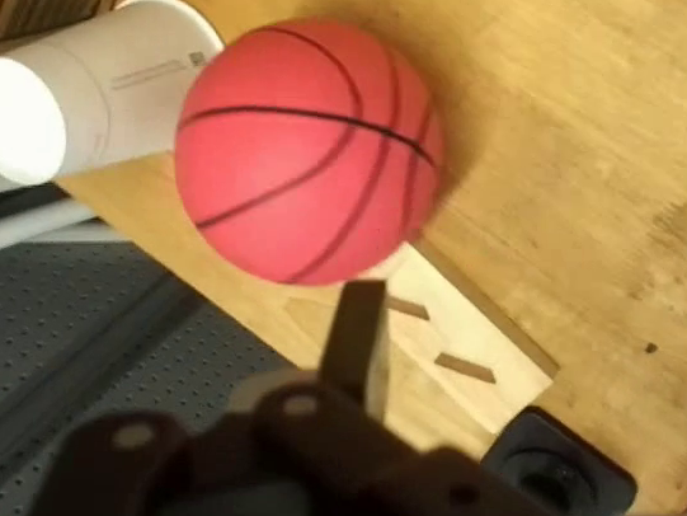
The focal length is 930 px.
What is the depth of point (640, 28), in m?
0.41
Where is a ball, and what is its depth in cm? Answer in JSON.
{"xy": [310, 129], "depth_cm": 36.4}
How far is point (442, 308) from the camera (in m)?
0.49
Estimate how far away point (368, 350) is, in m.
0.13
